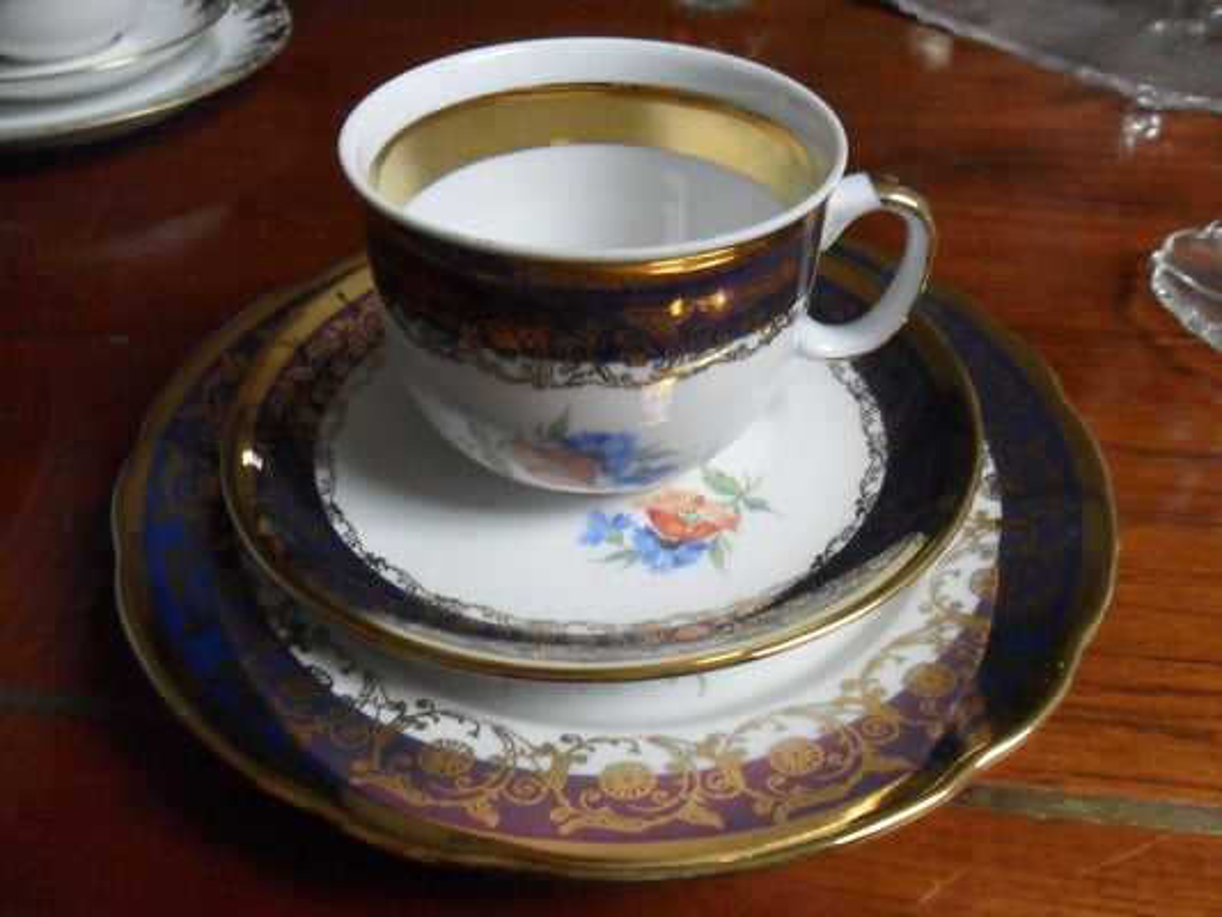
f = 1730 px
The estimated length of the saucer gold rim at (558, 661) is five inches.
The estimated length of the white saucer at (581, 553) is five inches.
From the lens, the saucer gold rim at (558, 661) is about eleven inches away.
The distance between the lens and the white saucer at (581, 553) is thirteen inches.
